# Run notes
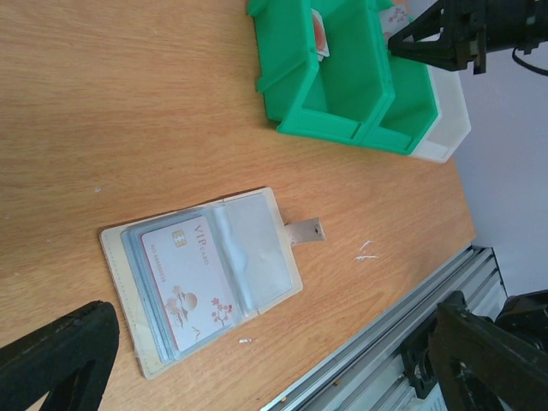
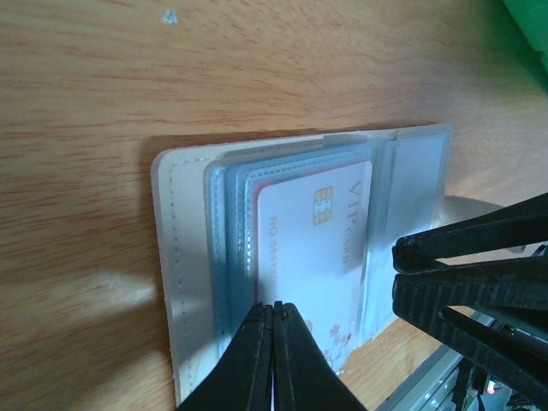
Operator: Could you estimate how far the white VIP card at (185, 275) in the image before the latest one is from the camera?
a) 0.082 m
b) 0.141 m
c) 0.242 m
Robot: c
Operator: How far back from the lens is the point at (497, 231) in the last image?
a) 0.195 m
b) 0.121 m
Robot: b
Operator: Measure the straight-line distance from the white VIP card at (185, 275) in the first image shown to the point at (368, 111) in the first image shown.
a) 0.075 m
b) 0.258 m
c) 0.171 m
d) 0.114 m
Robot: b
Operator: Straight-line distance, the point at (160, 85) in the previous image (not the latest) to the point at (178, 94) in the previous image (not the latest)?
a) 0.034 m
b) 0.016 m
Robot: b
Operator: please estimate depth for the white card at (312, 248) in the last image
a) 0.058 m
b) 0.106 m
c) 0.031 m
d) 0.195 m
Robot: b
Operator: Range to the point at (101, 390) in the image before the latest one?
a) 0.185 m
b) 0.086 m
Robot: b
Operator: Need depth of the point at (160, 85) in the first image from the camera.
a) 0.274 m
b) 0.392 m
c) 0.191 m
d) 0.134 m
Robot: a
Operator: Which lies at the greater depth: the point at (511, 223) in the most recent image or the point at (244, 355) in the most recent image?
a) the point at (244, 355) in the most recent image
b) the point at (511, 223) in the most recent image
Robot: b
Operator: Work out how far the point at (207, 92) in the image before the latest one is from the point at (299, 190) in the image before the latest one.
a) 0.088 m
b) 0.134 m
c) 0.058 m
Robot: b
